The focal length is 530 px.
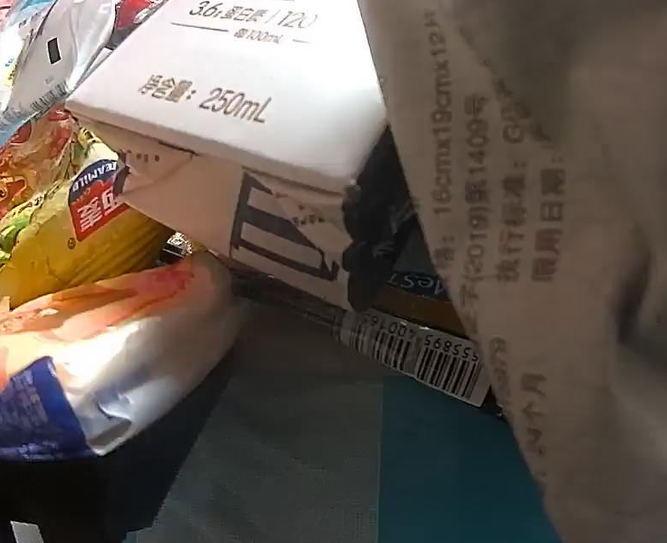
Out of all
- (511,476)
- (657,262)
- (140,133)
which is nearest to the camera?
(657,262)

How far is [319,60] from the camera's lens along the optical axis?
2.65 inches

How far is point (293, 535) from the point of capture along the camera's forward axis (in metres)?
0.106

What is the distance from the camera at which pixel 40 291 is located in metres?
0.106

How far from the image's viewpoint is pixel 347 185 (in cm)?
5.8

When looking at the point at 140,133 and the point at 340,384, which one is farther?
the point at 340,384

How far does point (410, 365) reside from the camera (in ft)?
0.321

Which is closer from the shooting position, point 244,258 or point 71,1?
point 244,258

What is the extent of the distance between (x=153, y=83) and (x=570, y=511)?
0.082 metres

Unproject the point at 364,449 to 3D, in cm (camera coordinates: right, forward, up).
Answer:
(0.5, 11.1, -3.9)

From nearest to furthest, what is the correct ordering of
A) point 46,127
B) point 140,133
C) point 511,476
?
point 140,133 → point 511,476 → point 46,127

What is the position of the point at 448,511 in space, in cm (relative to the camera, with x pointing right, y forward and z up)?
(2.2, 10.2, -5.2)

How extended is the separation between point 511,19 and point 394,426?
0.305ft

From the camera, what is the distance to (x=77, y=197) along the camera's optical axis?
0.105 metres

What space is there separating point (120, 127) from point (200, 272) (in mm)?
32

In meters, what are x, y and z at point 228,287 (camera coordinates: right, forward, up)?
(-0.020, 0.097, -0.003)

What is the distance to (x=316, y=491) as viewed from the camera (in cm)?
10.9

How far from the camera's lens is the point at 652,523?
0.170 ft

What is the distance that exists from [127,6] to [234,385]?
144 millimetres

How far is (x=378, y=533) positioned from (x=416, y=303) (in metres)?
0.052

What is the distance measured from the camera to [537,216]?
45 millimetres

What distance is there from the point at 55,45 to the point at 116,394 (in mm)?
133

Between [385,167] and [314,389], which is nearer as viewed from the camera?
[385,167]
